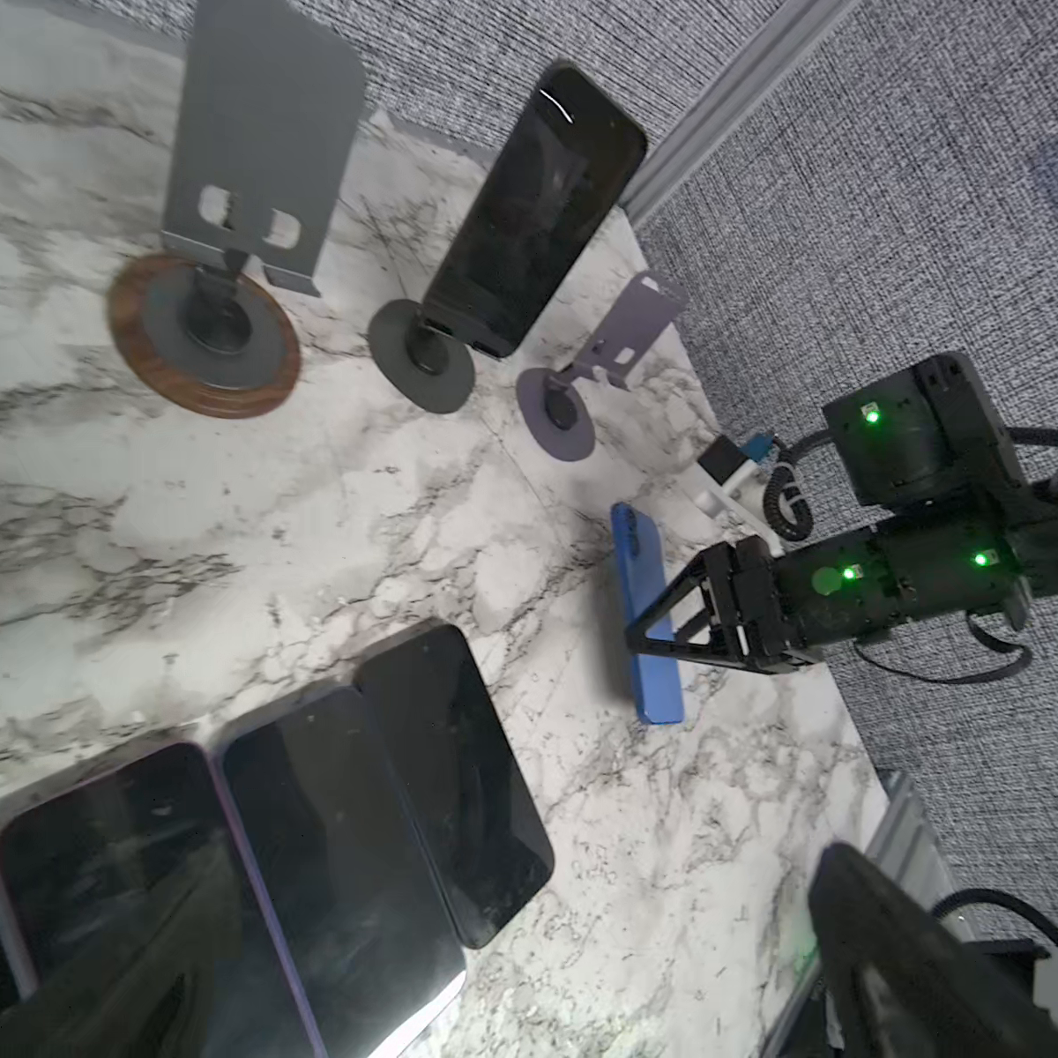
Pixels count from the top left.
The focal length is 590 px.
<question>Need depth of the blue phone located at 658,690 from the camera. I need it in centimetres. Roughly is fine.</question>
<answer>40 cm</answer>
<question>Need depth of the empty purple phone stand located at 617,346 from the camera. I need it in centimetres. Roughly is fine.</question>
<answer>45 cm</answer>
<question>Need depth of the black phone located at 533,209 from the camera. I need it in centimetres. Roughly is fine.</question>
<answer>33 cm</answer>
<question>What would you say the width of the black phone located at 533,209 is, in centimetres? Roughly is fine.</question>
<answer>7 cm</answer>
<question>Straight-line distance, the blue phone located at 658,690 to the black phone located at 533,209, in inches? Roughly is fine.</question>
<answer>11 in</answer>
